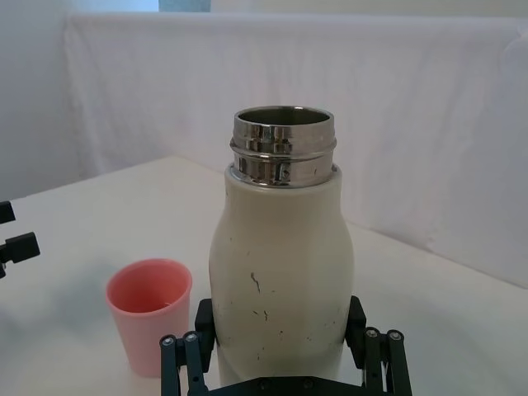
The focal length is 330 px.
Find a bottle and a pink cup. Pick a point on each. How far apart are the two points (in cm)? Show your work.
Bottle: at (281, 261), depth ~ 12.0 cm
Pink cup: at (149, 293), depth ~ 29.8 cm
Offset across the image ~ 12.9 cm
Depth offset = 29.8 - 12.0 = 17.8 cm
Straight-line distance = sqrt(offset across the image**2 + depth offset**2) = sqrt(12.9**2 + 17.8**2) = 22.0 cm
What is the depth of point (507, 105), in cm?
35.7
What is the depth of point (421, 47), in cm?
39.1
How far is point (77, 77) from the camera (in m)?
0.89
